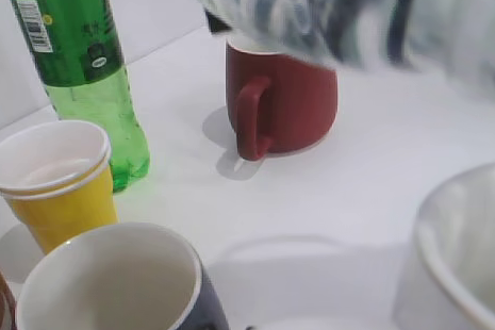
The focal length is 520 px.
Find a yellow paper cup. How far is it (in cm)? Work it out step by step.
Location: (59, 182)
Endpoints: (7, 204), (109, 158)
Apparent size = sqrt((109 - 7)^2 + (204 - 158)^2) = 112 px
Physical size ≈ 6.2 cm
Distance = focal length * physical size / apparent size = 520 * 6.2 / 112 = 28.8 cm
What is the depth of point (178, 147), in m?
0.454
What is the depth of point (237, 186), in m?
0.399
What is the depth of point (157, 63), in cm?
60.0
